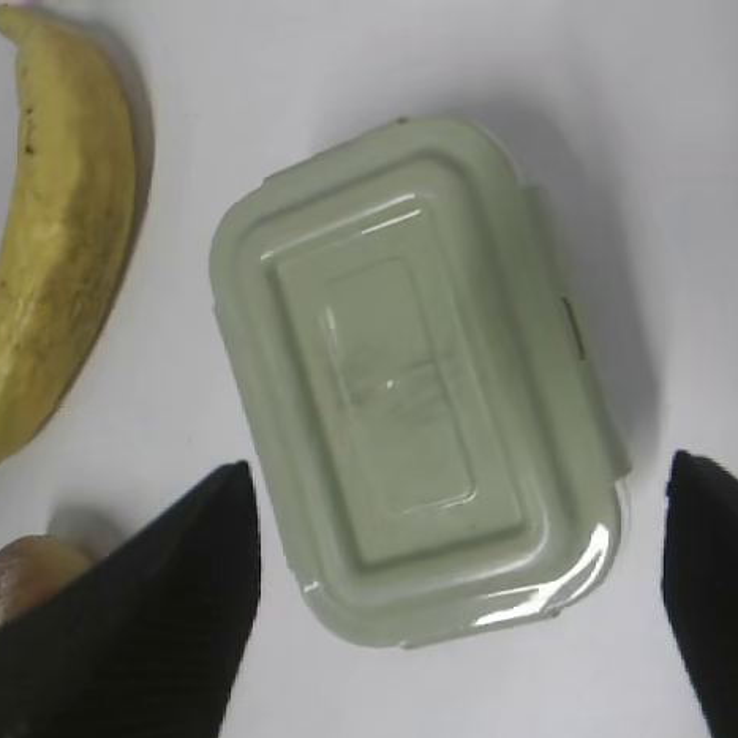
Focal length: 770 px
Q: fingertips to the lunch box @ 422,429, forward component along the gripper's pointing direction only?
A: 8.5 cm
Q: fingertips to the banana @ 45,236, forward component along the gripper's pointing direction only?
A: 17.5 cm
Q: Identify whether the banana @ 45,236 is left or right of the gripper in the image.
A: left
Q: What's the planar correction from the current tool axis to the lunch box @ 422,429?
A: left: 0.9 cm and down: 3.4 cm
